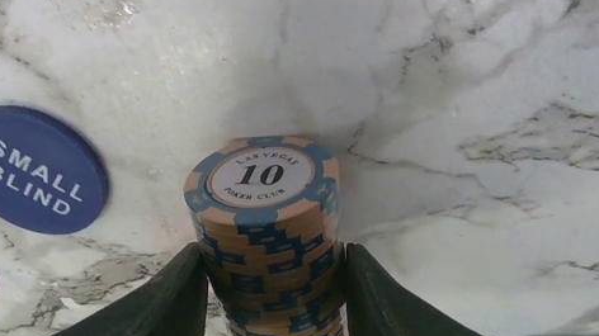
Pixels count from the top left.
Tell me the sideways distance I'd have to cover to line up with the blue disc at pixel (24, 162). No need to be exact. Tell me briefly. Answer: 0.08 m to the left, more or less.
What's the depth to the blue disc at pixel (24, 162)? No need to be exact. Tell me briefly. Answer: I'd say 0.15 m.
